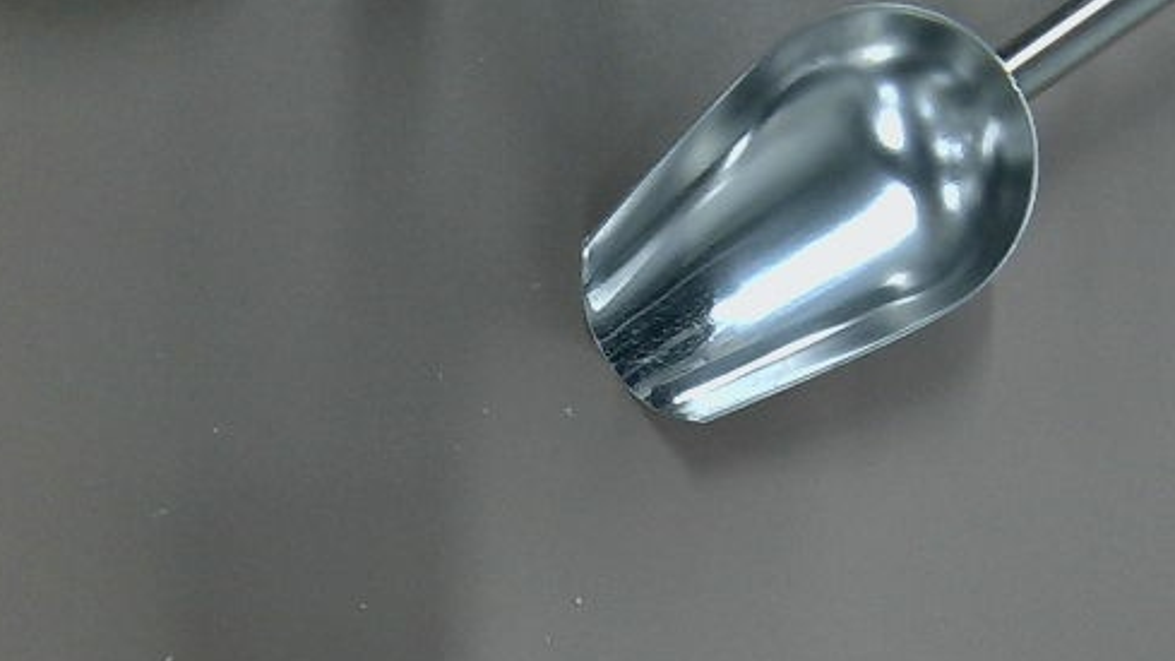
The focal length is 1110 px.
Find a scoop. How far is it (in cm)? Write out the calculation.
Pixel: (820, 210)
Endpoints: (833, 17), (1020, 237)
Apparent size = √((1020 - 833)² + (237 - 17)²) = 289 px
True size ≈ 8.8 cm
Distance from the camera = focal length × true size / apparent size = 1110 × 8.8 / 289 = 33.8 cm
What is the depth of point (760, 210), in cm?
34.8
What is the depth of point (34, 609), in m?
0.359
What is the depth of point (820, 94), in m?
0.345
